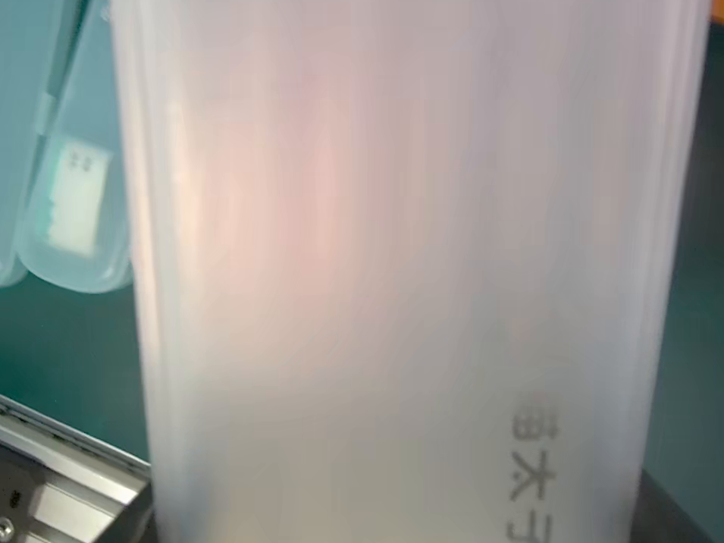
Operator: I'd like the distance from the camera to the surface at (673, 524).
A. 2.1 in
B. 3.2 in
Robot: B
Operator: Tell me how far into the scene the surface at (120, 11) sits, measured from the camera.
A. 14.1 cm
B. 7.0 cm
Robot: B
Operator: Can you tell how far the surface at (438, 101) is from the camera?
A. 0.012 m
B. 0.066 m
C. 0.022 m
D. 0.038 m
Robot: B
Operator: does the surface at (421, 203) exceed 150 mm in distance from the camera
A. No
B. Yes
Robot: A
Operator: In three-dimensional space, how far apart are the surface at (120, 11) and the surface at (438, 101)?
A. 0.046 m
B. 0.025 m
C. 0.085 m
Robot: A
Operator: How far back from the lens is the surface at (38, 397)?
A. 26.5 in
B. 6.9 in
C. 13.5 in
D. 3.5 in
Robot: C
